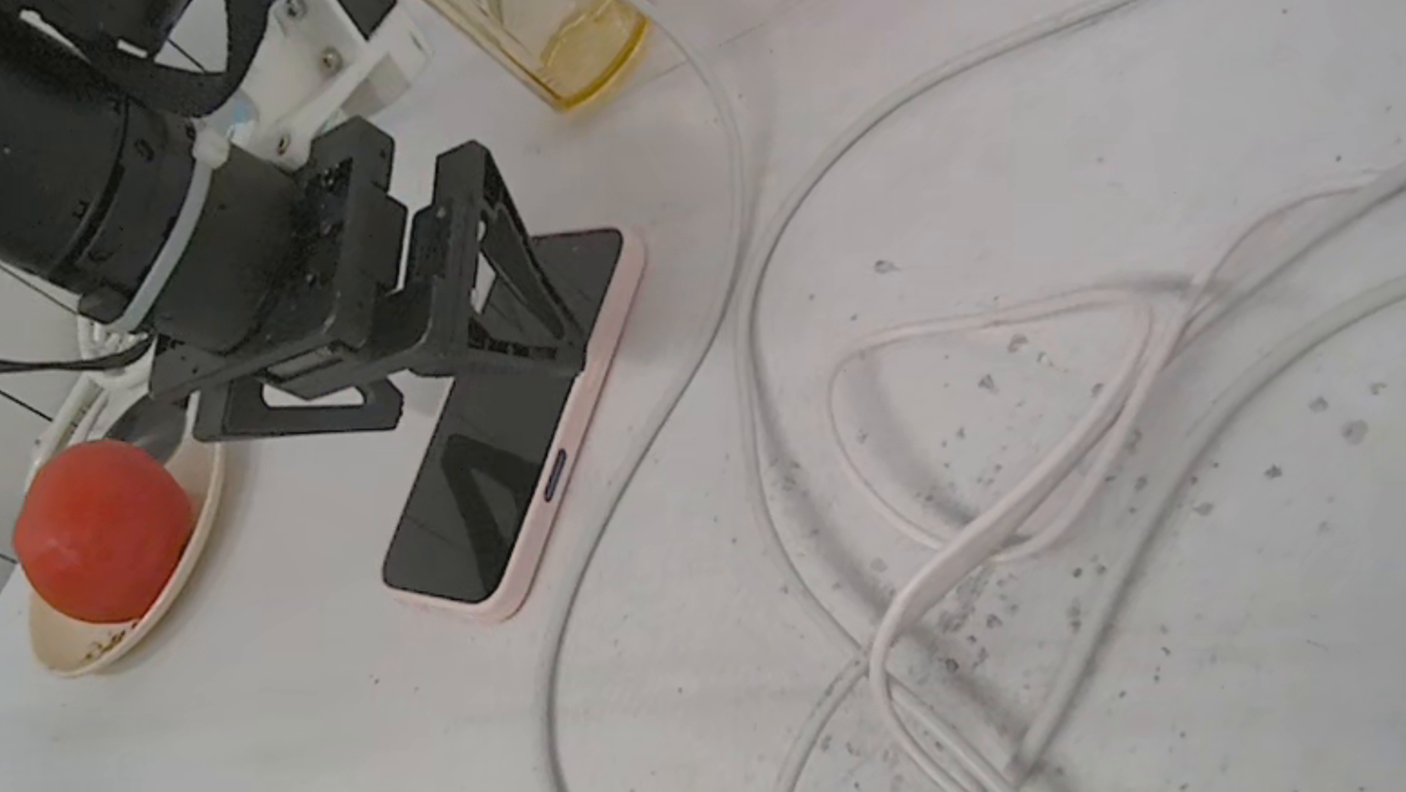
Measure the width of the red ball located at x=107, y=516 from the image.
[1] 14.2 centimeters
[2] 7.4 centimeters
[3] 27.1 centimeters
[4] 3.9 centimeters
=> [2]
